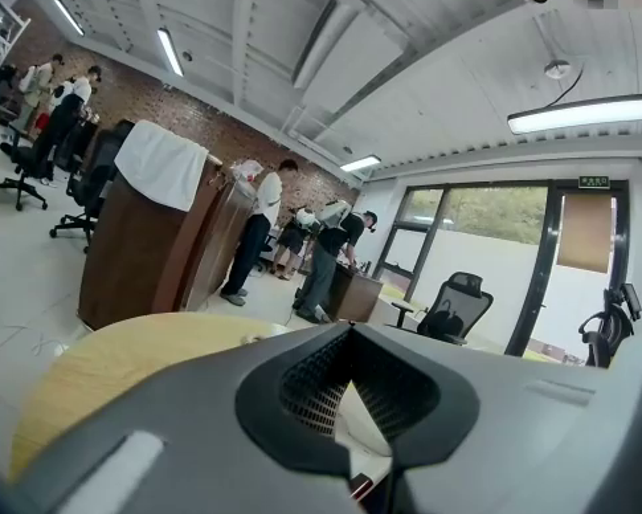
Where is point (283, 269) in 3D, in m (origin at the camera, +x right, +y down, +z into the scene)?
(-0.635, 0.219, 3.438)

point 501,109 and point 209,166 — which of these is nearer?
point 209,166

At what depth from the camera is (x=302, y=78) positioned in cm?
180.8

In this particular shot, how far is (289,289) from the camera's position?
9.718 ft

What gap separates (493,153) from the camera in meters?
1.747

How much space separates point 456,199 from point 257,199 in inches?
112.10

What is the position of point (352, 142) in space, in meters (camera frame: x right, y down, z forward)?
(0.566, -2.147, 3.317)

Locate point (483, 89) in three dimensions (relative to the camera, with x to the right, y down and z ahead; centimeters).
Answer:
(152.8, -156.2, 110.5)

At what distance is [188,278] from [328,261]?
1427mm

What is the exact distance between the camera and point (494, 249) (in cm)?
194.1

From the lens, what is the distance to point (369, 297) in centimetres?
229.5

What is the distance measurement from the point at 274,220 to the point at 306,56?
5.806 ft

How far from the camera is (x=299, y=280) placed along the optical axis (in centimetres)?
358.7

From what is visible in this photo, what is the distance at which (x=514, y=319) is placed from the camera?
1.537m

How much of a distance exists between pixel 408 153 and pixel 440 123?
0.993 m

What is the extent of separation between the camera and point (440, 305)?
153.7cm

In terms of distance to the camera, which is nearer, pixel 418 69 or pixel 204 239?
pixel 204 239

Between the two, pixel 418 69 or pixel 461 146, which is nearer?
pixel 418 69

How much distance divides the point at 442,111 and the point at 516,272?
6.789 feet

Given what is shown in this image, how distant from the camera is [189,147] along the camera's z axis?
0.566 metres

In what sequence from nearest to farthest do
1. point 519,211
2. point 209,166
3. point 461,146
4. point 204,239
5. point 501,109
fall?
point 209,166 < point 204,239 < point 501,109 < point 519,211 < point 461,146

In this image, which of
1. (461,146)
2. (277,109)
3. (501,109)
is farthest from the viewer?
(277,109)

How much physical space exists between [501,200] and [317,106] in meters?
3.013
